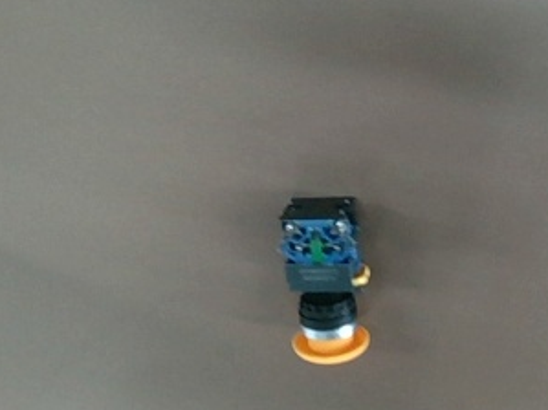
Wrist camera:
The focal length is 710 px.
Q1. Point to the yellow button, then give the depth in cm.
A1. column 319, row 279, 33.8 centimetres

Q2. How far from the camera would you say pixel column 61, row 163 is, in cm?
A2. approximately 37.8 centimetres

